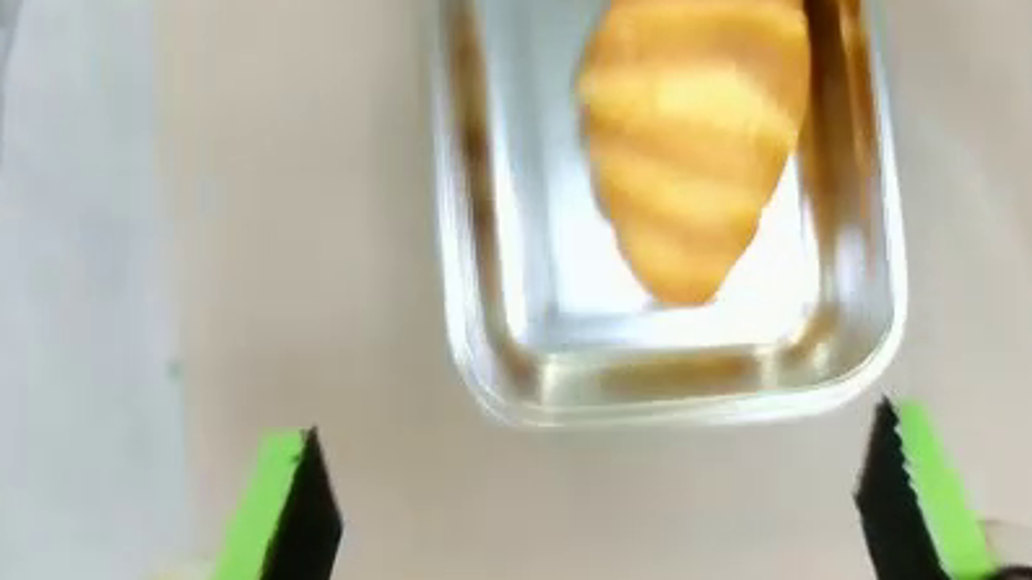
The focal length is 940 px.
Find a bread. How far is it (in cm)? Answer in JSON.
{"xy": [697, 79], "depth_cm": 26.3}
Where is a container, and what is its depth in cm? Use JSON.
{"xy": [456, 45], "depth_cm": 27.4}
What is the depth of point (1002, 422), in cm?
30.6
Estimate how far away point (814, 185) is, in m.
0.301
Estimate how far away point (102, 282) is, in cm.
119.7
